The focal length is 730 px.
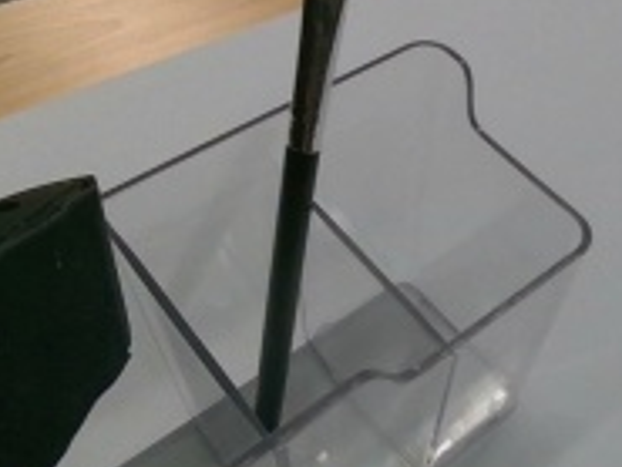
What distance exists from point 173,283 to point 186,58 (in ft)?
0.570

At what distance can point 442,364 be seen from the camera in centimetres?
13.8

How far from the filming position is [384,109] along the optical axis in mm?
176

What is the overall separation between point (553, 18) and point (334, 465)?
0.269 metres

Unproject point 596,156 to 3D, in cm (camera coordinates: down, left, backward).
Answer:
(-3.2, -11.5, -28.2)

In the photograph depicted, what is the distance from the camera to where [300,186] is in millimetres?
160

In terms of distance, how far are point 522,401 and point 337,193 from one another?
0.092m

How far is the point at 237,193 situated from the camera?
0.546 feet

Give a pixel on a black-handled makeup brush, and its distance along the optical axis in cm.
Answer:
(300,193), 16.1 cm

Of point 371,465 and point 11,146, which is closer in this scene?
point 371,465

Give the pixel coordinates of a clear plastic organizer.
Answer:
(287, 435)

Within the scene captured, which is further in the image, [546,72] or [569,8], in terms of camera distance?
[569,8]

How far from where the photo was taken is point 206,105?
308 mm

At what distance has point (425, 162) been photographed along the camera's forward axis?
0.195 metres

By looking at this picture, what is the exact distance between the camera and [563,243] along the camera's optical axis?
160 millimetres

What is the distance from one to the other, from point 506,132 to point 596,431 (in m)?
0.131

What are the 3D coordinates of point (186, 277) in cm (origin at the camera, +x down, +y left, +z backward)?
(1.0, 2.8, -17.7)

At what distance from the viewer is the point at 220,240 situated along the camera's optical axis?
0.174 meters

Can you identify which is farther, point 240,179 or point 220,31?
point 220,31
